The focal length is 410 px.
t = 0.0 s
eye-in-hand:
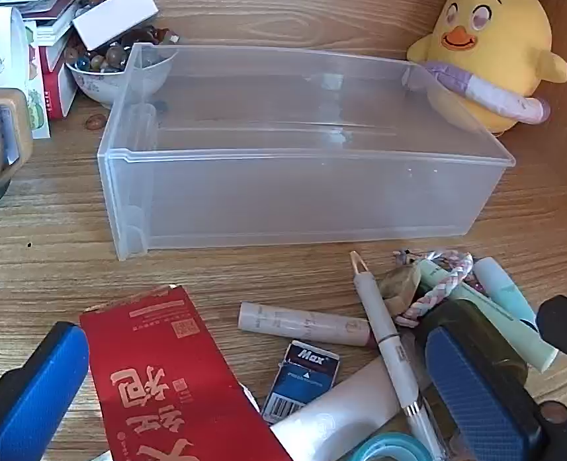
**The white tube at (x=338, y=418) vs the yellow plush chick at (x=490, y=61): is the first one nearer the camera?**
yes

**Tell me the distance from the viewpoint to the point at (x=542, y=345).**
17.4 cm

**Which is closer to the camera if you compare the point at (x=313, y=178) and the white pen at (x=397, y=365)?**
the white pen at (x=397, y=365)

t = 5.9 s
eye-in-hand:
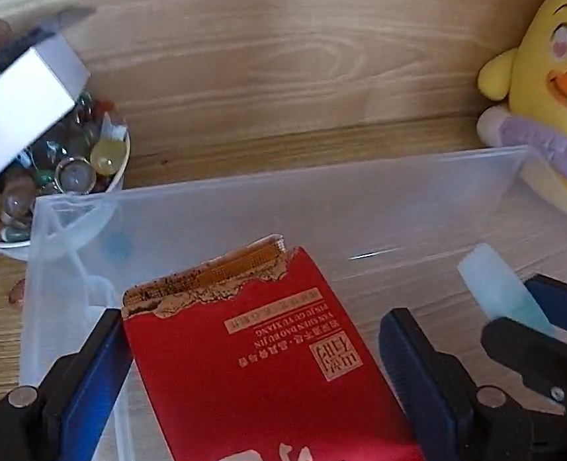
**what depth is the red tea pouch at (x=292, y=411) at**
8.5 cm

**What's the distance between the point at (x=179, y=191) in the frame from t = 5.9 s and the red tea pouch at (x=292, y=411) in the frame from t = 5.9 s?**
10.0 cm

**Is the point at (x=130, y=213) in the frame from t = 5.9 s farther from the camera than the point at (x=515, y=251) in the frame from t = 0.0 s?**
no

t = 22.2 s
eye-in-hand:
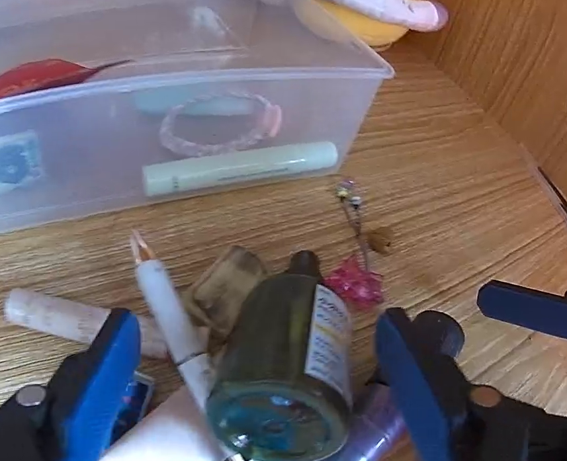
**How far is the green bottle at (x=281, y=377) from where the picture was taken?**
9.7 cm

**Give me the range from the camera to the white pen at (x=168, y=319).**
13.4 cm

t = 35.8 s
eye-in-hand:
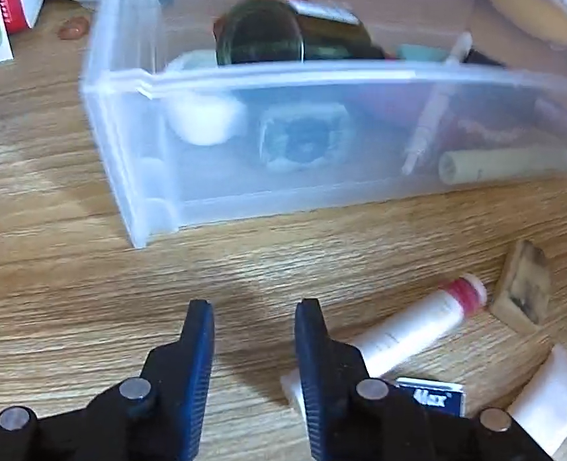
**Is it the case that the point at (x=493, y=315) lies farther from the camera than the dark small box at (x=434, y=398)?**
yes

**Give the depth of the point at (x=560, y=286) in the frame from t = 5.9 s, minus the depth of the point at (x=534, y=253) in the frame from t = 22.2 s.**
-10.2 cm

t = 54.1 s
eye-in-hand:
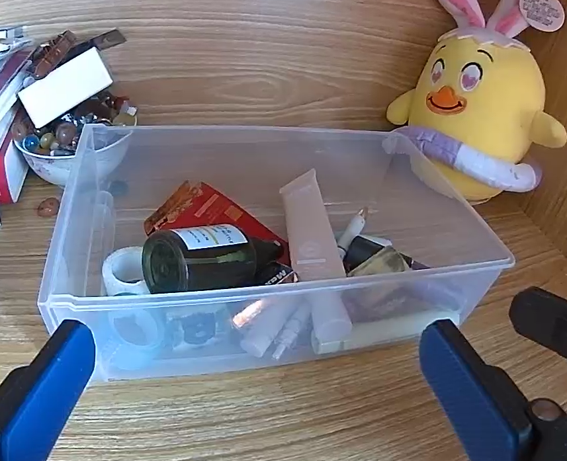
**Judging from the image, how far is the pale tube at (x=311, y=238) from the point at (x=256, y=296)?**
10.5 cm

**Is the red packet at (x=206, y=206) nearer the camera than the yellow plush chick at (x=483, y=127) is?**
yes

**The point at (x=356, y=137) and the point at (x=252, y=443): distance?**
24.0 cm

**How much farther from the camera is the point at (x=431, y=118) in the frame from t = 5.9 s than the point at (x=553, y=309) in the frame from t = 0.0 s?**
20.7 cm

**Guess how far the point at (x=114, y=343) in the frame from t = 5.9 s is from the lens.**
9.7 cm

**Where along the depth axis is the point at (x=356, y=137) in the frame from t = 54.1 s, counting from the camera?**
32.2 cm

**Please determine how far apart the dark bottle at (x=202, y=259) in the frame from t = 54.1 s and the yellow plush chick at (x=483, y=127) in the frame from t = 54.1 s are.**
27.6 cm

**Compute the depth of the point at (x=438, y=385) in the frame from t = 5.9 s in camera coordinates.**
8.0 cm

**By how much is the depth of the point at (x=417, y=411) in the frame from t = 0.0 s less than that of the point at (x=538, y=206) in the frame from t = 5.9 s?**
3.2 cm

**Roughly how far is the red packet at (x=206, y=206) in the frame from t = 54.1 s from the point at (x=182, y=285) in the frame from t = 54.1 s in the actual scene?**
9.0 cm

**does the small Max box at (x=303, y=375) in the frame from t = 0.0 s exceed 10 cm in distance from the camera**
yes

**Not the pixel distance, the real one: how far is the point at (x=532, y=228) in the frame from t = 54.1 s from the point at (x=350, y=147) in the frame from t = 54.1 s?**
24.7 cm

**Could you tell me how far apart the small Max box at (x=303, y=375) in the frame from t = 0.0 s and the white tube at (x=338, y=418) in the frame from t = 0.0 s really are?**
3.0 cm

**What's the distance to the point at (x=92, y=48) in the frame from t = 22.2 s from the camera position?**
25.1 cm

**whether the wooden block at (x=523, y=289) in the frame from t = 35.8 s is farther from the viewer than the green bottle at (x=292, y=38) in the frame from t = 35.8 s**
yes

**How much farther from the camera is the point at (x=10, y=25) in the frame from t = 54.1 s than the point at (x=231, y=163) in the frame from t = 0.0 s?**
7.0 cm

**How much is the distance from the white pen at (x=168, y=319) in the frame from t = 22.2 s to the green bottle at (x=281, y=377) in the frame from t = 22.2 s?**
5.4 cm

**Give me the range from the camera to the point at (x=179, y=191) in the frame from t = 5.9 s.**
15.6 cm

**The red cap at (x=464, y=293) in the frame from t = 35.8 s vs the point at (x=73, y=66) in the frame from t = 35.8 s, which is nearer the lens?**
the red cap at (x=464, y=293) in the frame from t = 35.8 s

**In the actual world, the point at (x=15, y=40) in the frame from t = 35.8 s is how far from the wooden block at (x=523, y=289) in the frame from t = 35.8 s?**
31.9 cm

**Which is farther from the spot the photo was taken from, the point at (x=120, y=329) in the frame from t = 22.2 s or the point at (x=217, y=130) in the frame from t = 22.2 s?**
the point at (x=217, y=130) in the frame from t = 22.2 s

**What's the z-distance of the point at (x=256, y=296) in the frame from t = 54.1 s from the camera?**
17.3 cm

